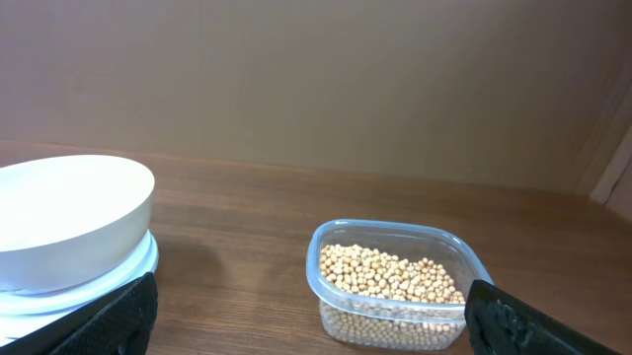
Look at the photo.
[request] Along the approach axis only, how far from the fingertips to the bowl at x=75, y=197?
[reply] 0.24 metres
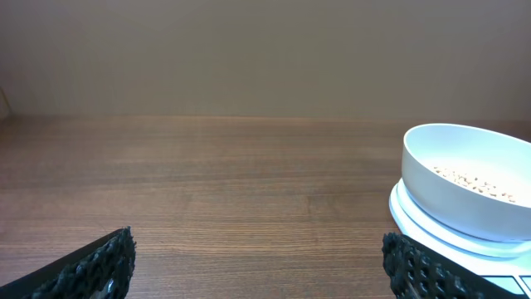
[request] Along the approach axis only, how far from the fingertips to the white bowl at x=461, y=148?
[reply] 0.25 metres
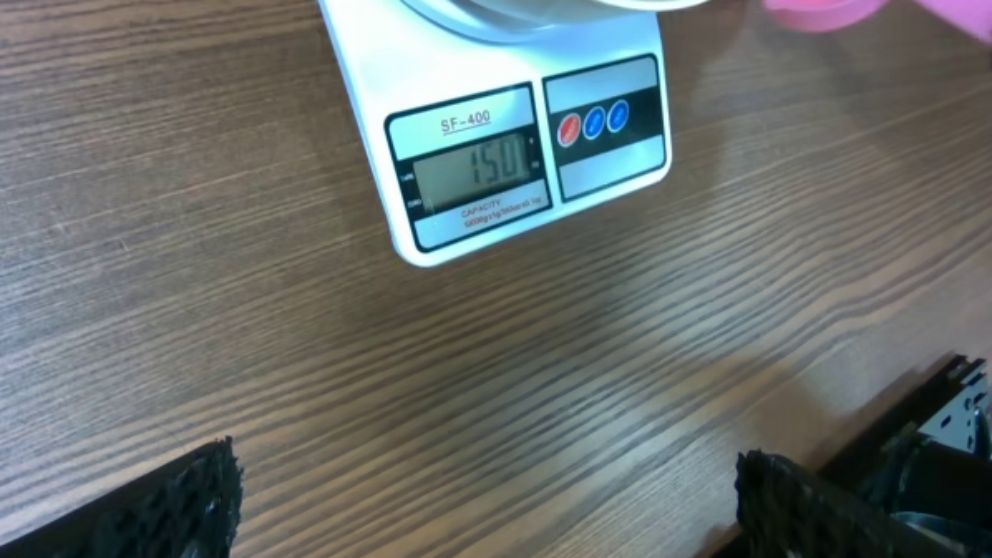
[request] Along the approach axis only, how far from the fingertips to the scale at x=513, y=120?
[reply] 0.16 metres
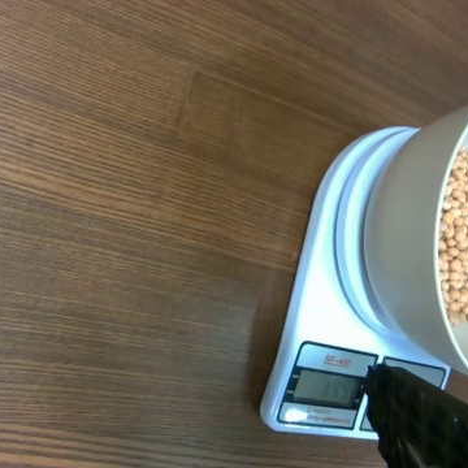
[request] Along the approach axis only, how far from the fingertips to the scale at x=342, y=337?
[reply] 0.14 metres
